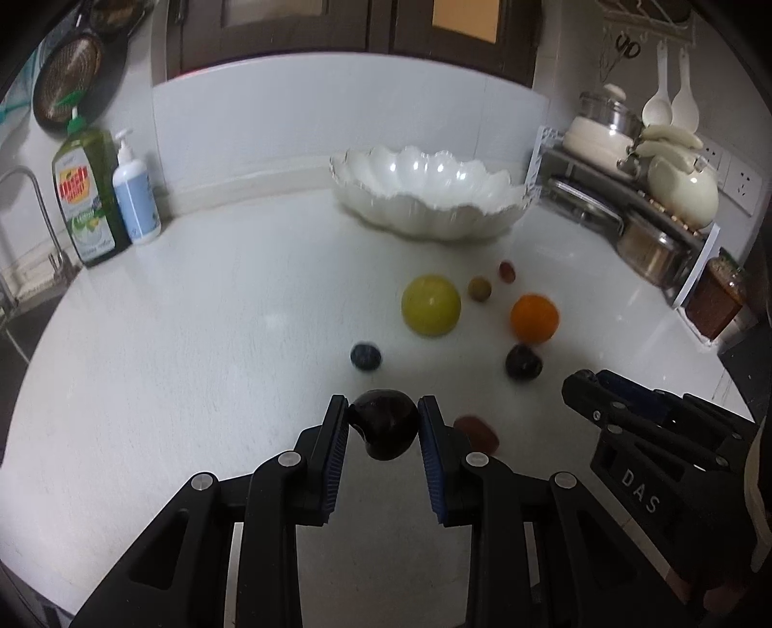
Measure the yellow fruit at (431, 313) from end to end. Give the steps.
Actual span ≈ 4.7 cm
Edge pixels: (431, 275), (431, 335)
Span in pixels = 335 - 275 = 60 px
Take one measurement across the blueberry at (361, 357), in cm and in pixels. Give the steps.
Actual span ≈ 2.2 cm
Edge pixels: (350, 357), (381, 357)
Span in pixels = 381 - 350 = 31 px
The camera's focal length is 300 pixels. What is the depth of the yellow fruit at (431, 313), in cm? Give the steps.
Distance = focal length · actual span / span in pixels = 300 · 4.7 / 60 = 23.5 cm
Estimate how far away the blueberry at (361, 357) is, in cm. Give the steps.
Distance = focal length · actual span / span in pixels = 300 · 2.2 / 31 = 21.3 cm
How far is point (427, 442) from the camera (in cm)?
9.2
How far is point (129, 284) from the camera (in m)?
0.272
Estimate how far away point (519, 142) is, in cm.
51.4
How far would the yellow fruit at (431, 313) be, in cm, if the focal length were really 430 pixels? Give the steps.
Distance = focal length · actual span / span in pixels = 430 · 4.7 / 60 = 33.7 cm
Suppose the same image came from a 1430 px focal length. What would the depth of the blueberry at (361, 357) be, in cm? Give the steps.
Distance = focal length · actual span / span in pixels = 1430 · 2.2 / 31 = 101.5 cm
